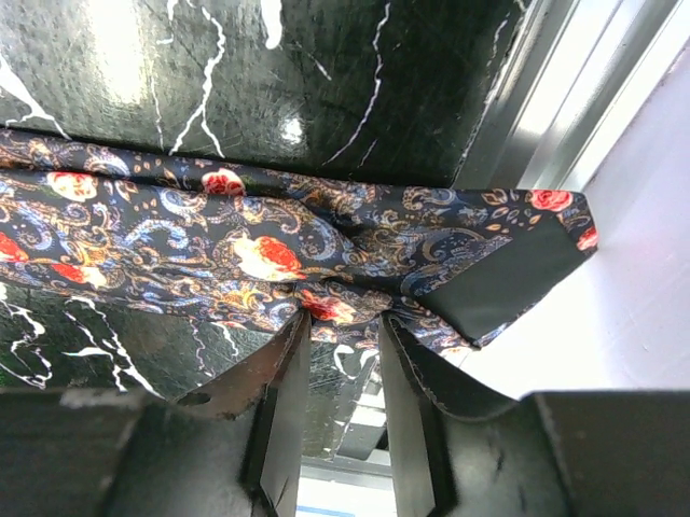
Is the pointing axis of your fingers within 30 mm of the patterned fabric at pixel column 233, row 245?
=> No
